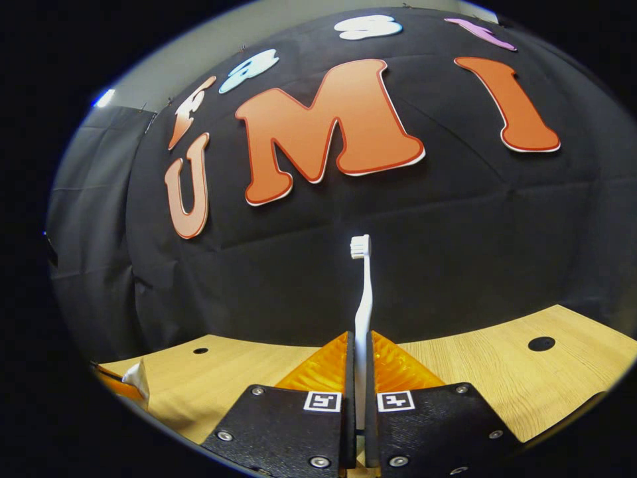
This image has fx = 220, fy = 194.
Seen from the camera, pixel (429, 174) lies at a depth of 32 cm.
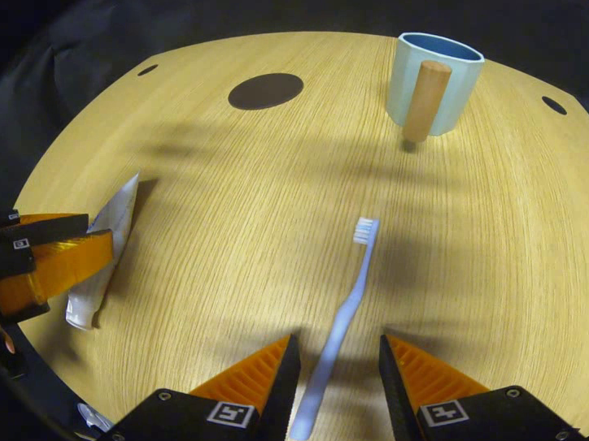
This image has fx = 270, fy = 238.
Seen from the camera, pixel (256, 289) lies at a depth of 18 cm.
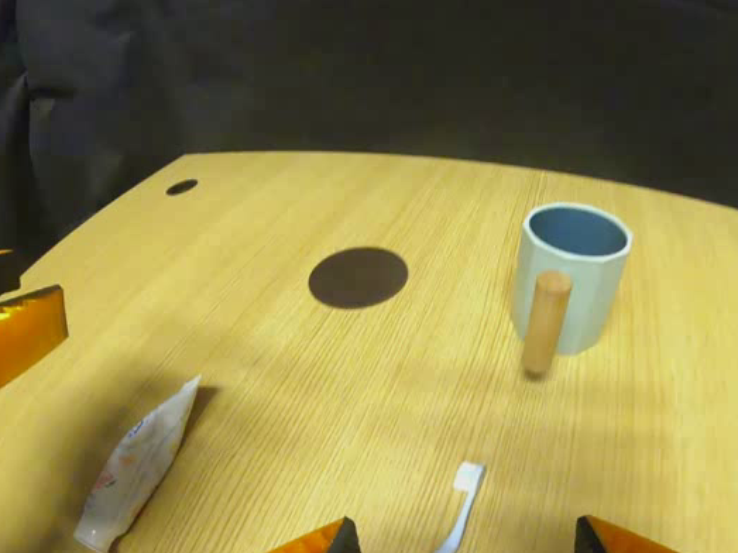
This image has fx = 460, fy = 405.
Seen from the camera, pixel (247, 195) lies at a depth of 65 cm.
